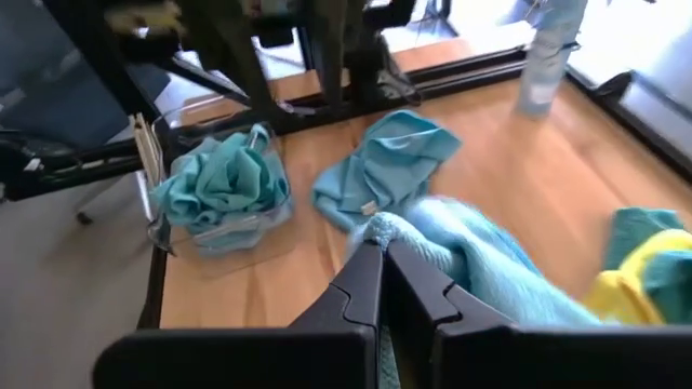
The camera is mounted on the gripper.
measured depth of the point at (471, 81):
25.8in.
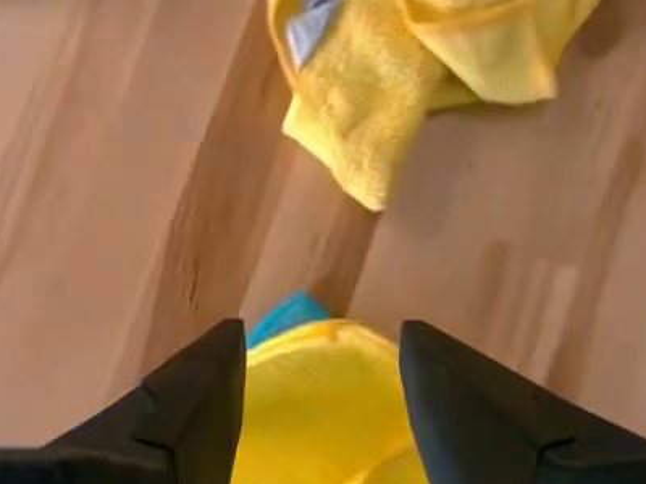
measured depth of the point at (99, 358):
8.8in.
